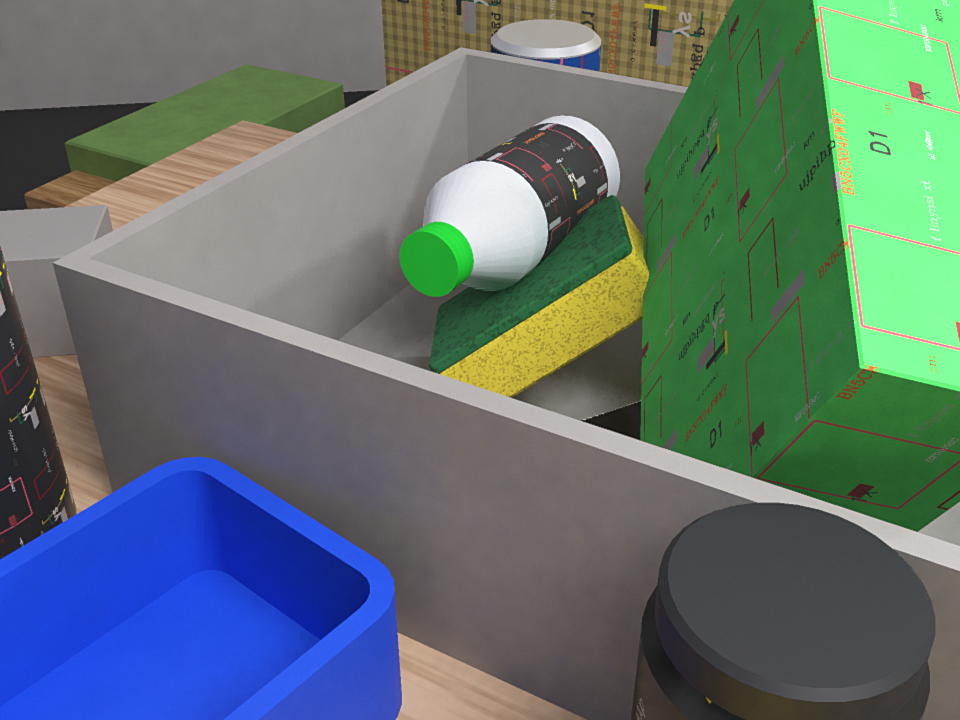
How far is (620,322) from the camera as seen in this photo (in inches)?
18.61

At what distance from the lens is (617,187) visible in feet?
1.796

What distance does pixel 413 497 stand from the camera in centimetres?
36.1

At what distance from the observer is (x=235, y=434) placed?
39.6 centimetres

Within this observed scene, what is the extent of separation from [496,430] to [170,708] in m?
0.160

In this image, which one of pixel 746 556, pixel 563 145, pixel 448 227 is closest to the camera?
pixel 746 556

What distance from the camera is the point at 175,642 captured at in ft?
1.307

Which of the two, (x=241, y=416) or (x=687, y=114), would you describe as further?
(x=687, y=114)

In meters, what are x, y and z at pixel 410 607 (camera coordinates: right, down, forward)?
(-0.026, 0.092, 0.393)

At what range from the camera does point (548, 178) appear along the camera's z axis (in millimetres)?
491

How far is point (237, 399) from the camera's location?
385 millimetres

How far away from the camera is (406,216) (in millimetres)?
599

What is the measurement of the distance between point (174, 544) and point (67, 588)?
0.046m

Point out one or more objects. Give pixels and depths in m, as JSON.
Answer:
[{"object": "bottle", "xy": [509, 207], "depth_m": 0.467}]

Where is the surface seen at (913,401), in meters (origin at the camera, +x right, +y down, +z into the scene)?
(0.111, 0.011, 0.271)

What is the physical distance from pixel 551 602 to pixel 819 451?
105mm

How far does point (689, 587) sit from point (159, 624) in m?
0.237

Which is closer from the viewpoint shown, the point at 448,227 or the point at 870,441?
the point at 870,441
